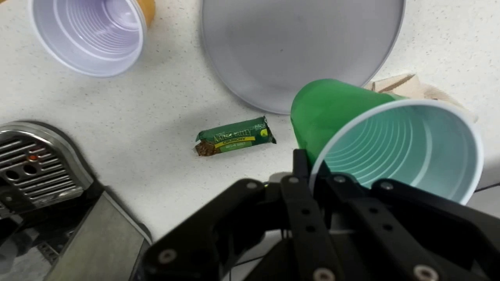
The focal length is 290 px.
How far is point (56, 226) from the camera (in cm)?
48.5
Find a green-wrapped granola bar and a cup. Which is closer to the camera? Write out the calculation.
Green-wrapped granola bar: at (236, 137), depth ≈ 45.5 cm
Cup: at (332, 105), depth ≈ 15.8 cm
Compare the depths: 15.8 < 45.5
Closer to the camera: cup
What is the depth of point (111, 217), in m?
0.47
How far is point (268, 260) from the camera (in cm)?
8.6
